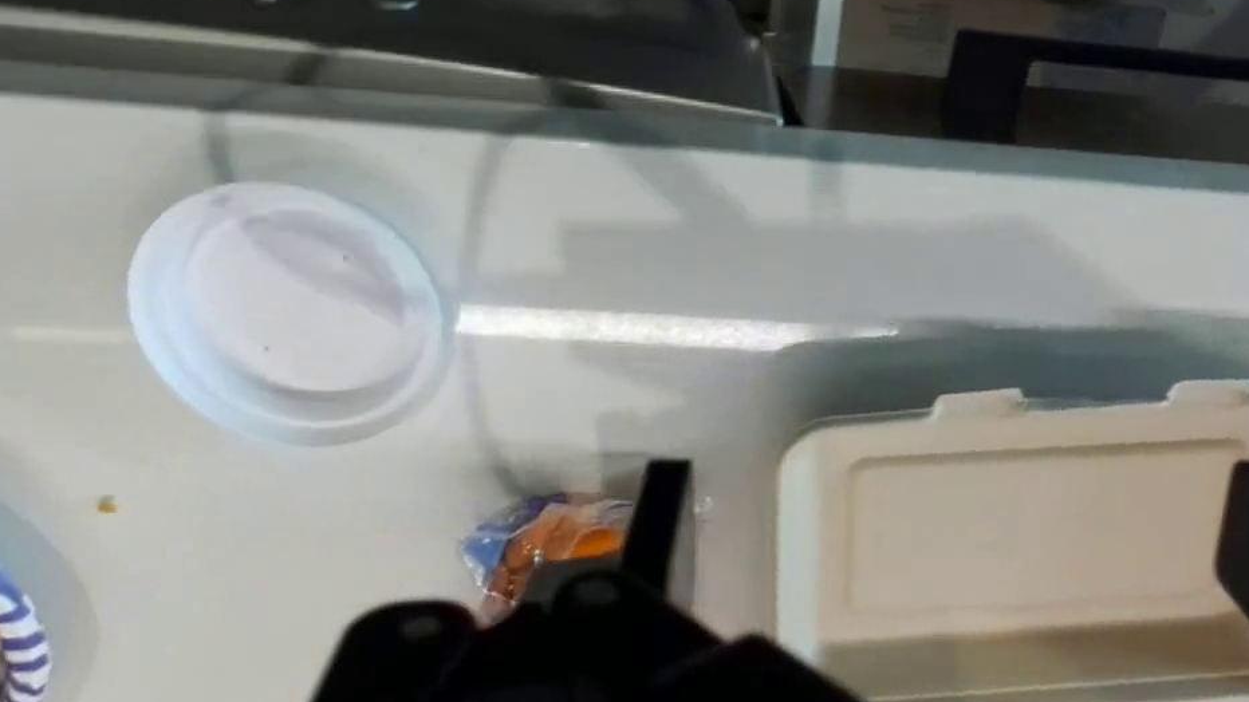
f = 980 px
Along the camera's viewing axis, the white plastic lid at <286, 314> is 0.327m out.
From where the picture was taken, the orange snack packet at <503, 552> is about 0.351m away.
